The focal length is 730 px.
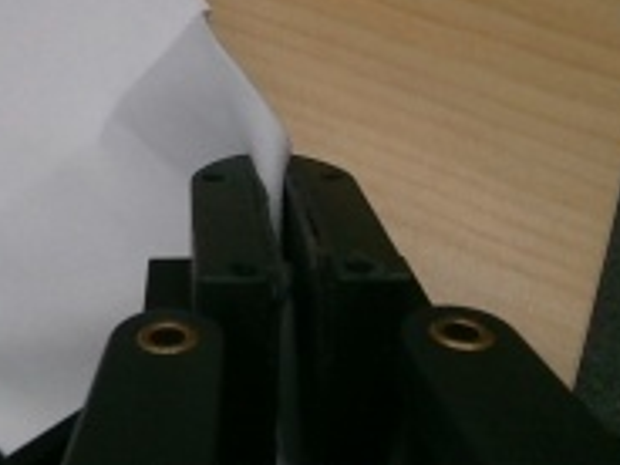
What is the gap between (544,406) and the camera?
6.7 centimetres

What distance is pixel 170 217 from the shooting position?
0.540 ft

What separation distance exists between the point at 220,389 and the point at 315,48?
14.3 centimetres

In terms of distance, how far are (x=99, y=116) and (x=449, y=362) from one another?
0.409ft

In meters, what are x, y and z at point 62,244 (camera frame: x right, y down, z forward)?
(-0.056, 0.003, 0.159)

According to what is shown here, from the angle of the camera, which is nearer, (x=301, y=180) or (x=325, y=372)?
(x=325, y=372)

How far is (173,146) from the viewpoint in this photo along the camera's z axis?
16.9 cm

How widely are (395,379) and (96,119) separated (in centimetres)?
11.9

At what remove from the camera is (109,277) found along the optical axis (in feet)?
0.518

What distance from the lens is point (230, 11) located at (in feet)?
0.641

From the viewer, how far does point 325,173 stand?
4.57 inches

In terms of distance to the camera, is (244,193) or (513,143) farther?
(513,143)

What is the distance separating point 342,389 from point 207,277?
1.9 centimetres

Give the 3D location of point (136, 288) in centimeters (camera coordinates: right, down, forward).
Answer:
(-3.8, 1.2, 15.8)

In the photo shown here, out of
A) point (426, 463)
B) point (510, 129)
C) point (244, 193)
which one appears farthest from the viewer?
point (510, 129)

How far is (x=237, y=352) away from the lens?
0.081 m

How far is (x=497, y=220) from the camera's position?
0.585 ft

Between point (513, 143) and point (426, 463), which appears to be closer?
point (426, 463)

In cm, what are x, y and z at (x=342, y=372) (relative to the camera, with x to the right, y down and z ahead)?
(0.3, 1.5, 8.3)

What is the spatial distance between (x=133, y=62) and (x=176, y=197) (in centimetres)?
3.8

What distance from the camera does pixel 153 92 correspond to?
0.173 metres

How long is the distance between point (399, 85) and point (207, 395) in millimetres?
140

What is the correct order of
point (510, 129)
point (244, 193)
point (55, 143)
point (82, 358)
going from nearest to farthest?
point (244, 193) < point (82, 358) < point (55, 143) < point (510, 129)
